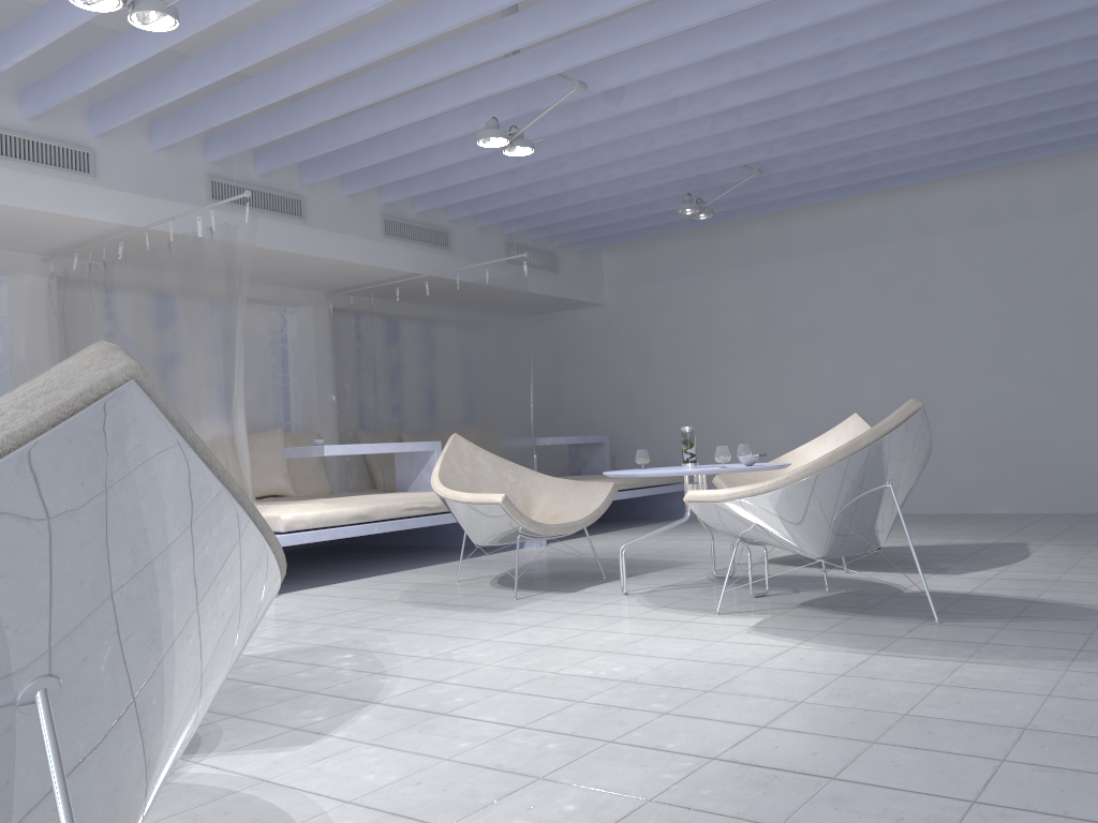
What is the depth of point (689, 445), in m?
4.22
